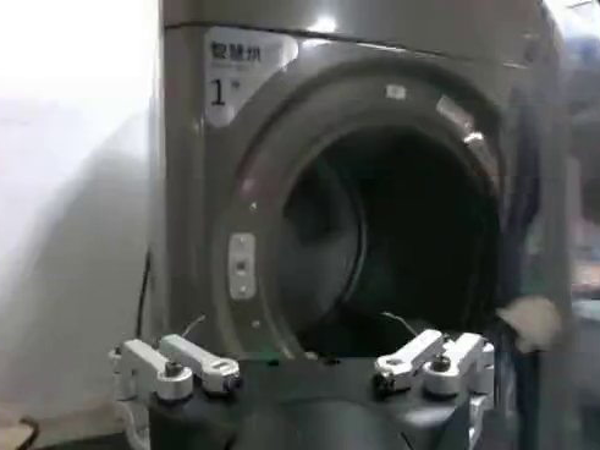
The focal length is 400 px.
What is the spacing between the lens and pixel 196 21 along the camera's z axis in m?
0.496

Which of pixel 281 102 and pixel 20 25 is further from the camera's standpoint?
pixel 20 25

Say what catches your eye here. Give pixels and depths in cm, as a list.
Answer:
- white corner label (236, 72): 50.2 cm

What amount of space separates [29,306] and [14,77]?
1.946 feet

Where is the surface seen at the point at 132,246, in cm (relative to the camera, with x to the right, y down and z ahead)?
(-47.9, 6.1, 112.7)

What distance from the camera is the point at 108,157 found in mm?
1093

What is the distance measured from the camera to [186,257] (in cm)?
49.9

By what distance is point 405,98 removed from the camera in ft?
1.976

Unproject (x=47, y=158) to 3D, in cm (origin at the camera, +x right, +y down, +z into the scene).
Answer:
(-66.9, -17.6, 103.0)

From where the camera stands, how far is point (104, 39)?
42.41 inches

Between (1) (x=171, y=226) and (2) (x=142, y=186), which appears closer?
(1) (x=171, y=226)

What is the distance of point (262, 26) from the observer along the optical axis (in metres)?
0.514

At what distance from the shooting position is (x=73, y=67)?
104.9cm

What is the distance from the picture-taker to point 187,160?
0.500 meters

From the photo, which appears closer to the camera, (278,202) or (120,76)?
(278,202)

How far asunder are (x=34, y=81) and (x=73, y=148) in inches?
7.51

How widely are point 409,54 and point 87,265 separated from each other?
96.0 centimetres

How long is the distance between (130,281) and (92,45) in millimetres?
655
